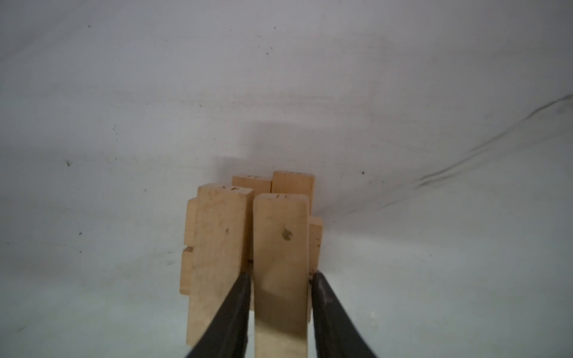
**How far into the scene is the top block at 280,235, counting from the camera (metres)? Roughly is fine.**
0.09 m.

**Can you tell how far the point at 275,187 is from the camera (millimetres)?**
117 mm.

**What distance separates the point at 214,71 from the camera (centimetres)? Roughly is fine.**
13 cm.

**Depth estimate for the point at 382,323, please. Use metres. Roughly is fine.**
0.13 m.

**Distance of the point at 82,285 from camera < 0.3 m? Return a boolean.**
True

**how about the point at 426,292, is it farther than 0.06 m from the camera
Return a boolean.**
True

